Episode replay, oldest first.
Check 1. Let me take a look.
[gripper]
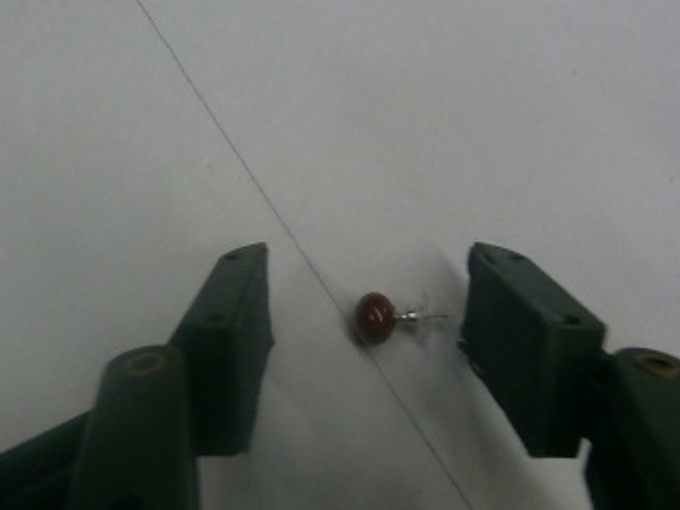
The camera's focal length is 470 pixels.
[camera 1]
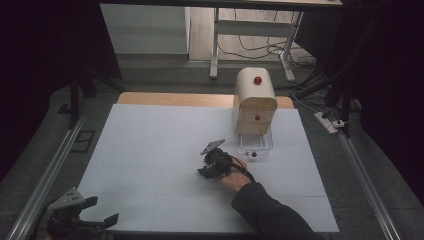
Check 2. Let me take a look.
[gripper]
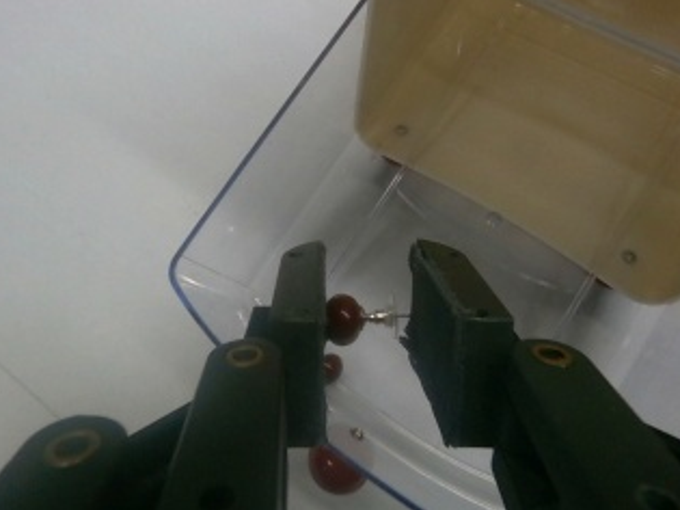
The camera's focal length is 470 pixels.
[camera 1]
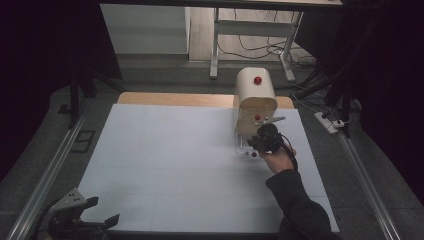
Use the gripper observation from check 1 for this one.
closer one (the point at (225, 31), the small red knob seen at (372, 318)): small red knob seen at (372, 318)
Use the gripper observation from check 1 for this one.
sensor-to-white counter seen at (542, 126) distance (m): 0.127
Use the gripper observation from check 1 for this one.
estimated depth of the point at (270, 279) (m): 0.111
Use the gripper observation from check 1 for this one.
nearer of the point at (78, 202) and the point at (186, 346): point at (186, 346)
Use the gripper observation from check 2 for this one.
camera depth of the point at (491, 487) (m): 0.152
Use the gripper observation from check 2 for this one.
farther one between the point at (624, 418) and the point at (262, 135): point at (262, 135)
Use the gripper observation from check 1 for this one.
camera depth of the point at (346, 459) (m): 0.099
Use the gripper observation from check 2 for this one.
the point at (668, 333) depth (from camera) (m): 0.176
